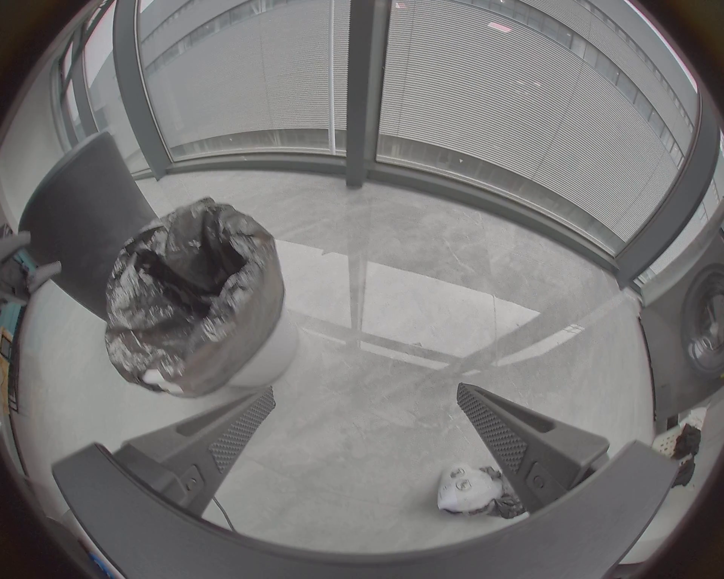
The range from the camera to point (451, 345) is 39 cm.
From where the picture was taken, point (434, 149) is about 63 cm away.
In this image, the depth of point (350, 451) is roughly 27 cm.
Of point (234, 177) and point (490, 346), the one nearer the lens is point (490, 346).
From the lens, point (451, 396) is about 33 cm away.
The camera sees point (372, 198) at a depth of 66 cm.
